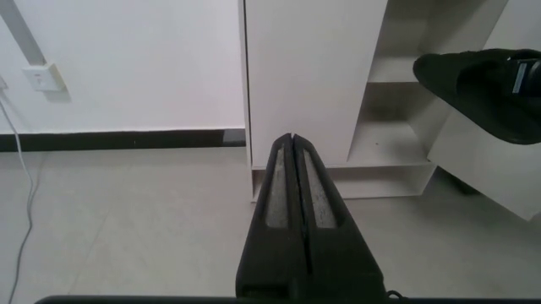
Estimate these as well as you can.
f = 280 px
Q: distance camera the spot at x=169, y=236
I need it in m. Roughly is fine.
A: Roughly 0.61 meters.
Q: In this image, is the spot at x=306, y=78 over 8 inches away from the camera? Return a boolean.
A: true
